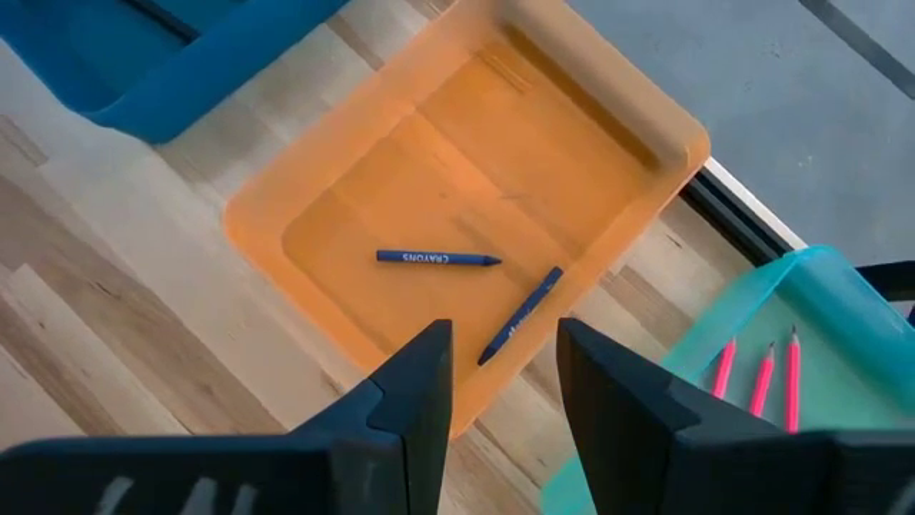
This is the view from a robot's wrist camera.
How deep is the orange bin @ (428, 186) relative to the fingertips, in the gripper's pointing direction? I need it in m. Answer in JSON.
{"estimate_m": 0.244}
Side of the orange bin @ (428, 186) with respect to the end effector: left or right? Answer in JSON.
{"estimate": "left"}
